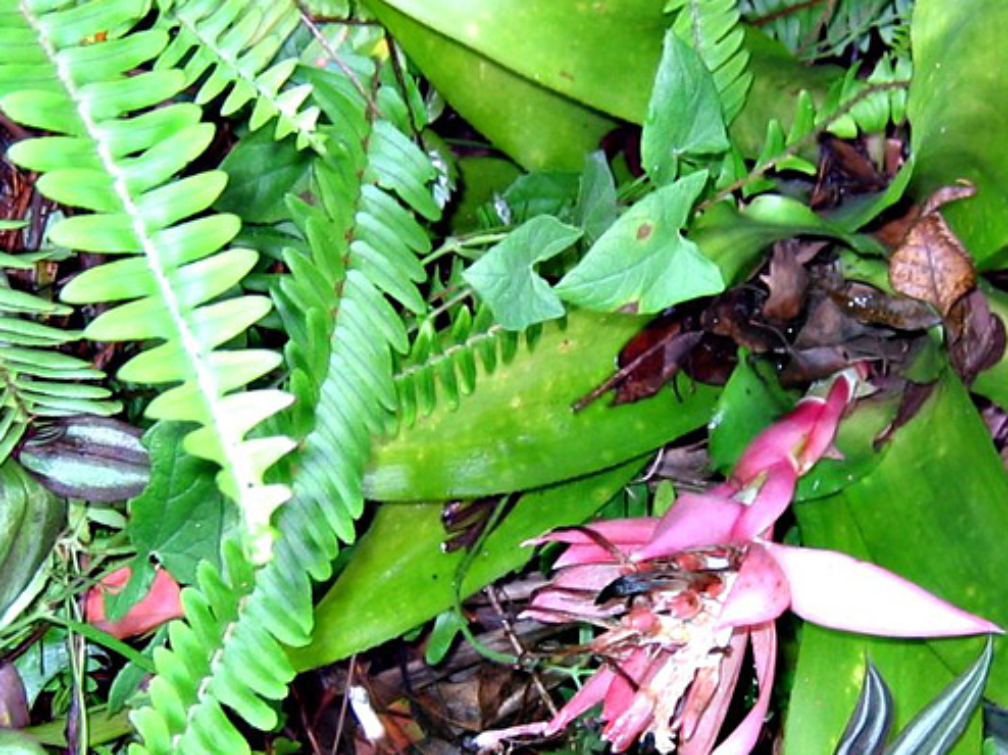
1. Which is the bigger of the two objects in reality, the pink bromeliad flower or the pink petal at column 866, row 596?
pink bromeliad flower
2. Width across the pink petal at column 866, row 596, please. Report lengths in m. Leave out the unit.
0.021
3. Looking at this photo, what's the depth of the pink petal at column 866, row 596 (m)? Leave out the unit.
0.626
